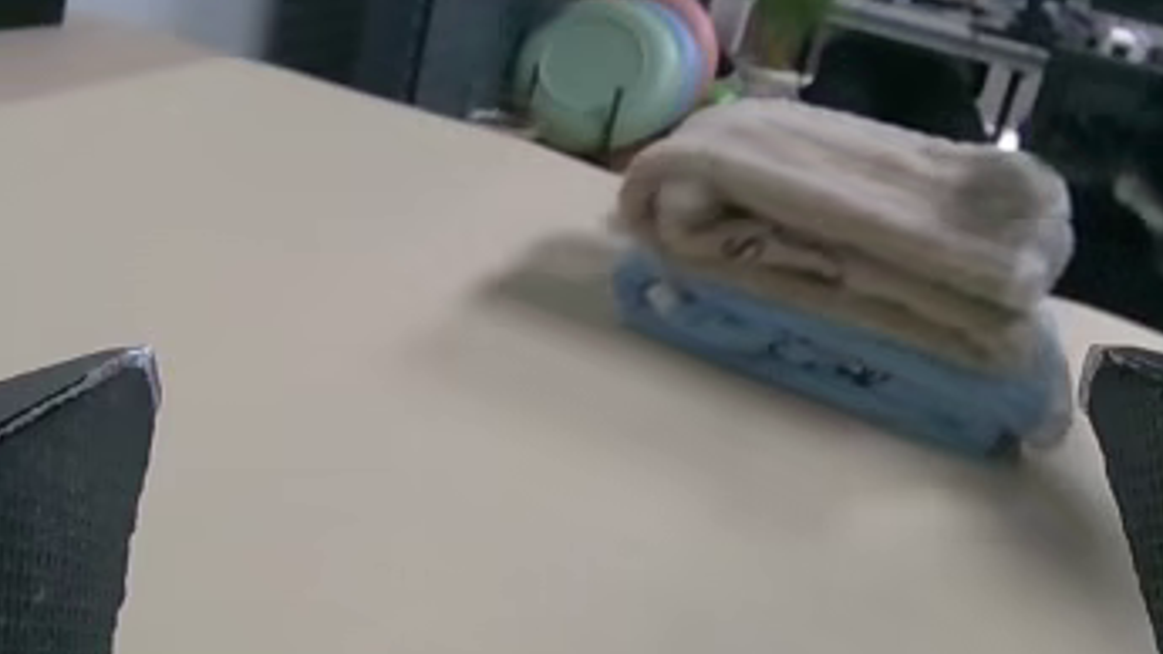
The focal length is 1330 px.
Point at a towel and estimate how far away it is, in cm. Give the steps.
Location: (928, 241)
Endpoints: (652, 146), (1055, 280)
Span in pixels = √((1055 - 652)² + (280 - 146)²) = 425 px
True span ≈ 14.8 cm
Depth = focal length × true span / span in pixels = 1330 × 14.8 / 425 = 46.3 cm
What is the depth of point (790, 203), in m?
0.476
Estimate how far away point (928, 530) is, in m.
0.399
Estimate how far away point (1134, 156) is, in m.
0.436
